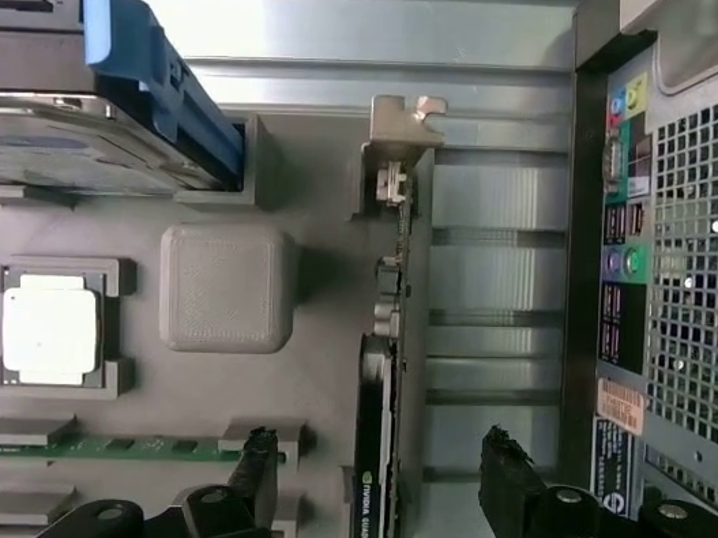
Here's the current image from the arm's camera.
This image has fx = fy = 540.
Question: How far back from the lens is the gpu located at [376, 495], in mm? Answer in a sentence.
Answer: I'd say 185 millimeters.

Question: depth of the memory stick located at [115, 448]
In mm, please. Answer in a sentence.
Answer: Its depth is about 236 millimeters.

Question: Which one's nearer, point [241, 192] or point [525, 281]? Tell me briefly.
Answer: point [241, 192]

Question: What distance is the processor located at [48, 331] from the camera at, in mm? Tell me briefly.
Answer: Roughly 239 millimeters from the viewpoint.

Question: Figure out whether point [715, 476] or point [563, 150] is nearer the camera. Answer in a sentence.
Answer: Point [715, 476] is closest.

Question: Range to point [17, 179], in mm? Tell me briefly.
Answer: Maybe 207 millimeters.

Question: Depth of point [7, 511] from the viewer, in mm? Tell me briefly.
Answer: Maybe 235 millimeters.

